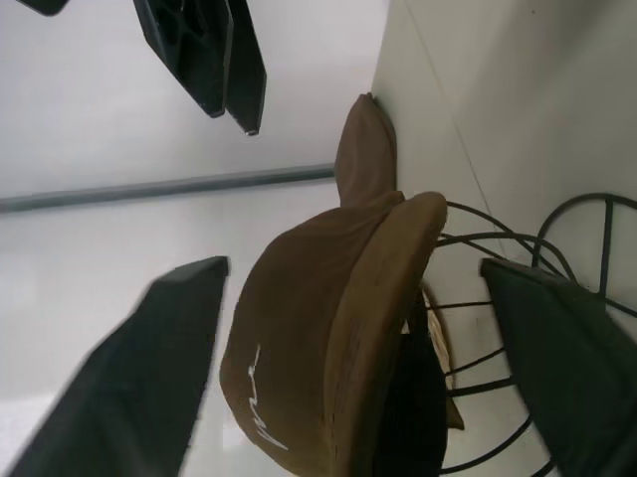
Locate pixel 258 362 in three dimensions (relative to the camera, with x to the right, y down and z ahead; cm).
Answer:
(-2.6, 5.3, 16.8)

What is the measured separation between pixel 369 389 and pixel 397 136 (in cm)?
50.9

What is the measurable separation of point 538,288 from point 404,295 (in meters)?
0.028

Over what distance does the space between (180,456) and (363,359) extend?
45 mm

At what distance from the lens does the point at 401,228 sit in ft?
0.361

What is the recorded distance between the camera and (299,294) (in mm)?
167

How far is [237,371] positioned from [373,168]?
0.450 metres

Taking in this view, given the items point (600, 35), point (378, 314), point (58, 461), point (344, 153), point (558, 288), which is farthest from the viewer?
point (344, 153)

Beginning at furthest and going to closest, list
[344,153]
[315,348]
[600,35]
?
1. [344,153]
2. [600,35]
3. [315,348]

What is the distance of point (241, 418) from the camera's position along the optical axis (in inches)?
7.00

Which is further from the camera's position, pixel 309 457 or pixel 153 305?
pixel 309 457

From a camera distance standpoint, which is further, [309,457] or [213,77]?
[309,457]

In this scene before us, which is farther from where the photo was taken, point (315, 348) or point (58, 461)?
point (315, 348)

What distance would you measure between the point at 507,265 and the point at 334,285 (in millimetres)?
74

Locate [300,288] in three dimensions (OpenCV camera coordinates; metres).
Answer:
(-0.008, 0.021, 0.168)

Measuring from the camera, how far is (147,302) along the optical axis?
2.77 inches

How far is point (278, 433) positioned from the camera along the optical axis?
162 mm

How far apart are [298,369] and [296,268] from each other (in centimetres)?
4.3

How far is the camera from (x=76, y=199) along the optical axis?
0.860 meters

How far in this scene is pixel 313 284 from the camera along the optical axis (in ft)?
0.538

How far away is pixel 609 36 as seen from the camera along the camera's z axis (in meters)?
0.222

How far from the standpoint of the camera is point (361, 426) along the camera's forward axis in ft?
0.312

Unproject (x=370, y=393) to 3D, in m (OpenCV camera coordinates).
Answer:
(0.013, 0.037, 0.094)
